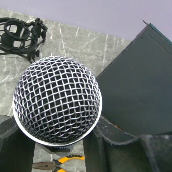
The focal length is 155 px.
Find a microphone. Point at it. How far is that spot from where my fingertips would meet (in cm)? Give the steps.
Where the fingertips would meet: pixel (60, 105), depth ≈ 14.9 cm
Microphone: pixel (57, 100), depth ≈ 8.6 cm
Ahead = object depth − fingertip depth = 8.6 − 14.9 = -6.3 cm
Right of the fingertips ≈ 0.1 cm
Down from the fingertips ≈ -1.0 cm
Total distance = √(ahead² + right² + down²) = √((-6.3)² + 0.1² + (-1.0)²) = 6.4 cm
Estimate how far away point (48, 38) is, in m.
0.61
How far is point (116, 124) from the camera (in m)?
0.54
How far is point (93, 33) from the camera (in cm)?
71.1
